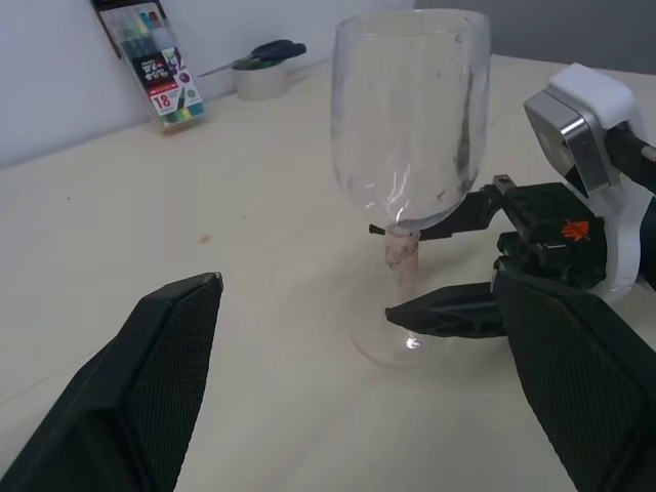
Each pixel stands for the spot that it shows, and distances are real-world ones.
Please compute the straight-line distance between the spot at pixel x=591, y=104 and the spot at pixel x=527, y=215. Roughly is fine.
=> Close to 6 centimeters.
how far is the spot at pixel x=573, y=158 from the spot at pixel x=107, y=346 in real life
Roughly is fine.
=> Roughly 16 centimeters in a straight line.
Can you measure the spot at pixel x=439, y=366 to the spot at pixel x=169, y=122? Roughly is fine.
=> I'd say 46 centimeters.
